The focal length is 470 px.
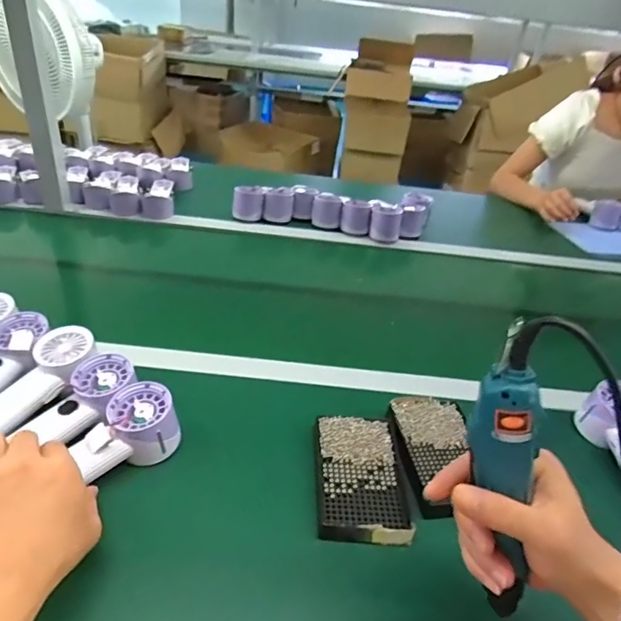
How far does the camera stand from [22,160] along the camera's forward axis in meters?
1.148

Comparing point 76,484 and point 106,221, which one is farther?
point 106,221

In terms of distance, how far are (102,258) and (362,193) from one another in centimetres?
94.3

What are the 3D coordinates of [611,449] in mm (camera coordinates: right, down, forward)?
(363, 167, 578)

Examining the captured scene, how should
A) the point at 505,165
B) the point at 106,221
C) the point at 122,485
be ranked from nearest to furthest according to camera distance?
the point at 122,485
the point at 106,221
the point at 505,165

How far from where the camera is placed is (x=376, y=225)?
1024 millimetres

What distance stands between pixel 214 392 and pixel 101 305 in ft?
2.089

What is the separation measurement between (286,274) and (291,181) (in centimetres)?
69.1

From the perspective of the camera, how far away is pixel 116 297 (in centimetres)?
108.4

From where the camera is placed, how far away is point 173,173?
1.165 m

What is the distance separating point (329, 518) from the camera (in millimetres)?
454

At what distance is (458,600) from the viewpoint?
1.443ft

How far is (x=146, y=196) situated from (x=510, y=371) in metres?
0.883

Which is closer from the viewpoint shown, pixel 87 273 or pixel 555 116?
pixel 87 273

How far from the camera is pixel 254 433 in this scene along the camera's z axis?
0.574 metres

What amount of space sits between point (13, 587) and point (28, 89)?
0.856 metres

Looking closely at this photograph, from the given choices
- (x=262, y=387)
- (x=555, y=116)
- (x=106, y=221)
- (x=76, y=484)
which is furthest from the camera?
(x=555, y=116)

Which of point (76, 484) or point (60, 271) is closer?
point (76, 484)

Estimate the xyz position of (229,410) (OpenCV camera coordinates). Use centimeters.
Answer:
(-9.9, 12.2, 57.5)

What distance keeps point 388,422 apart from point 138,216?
733mm

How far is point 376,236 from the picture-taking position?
1.039 meters

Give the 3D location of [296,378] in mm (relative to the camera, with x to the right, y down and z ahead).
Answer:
(-20, 95, 659)

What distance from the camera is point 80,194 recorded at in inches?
39.66
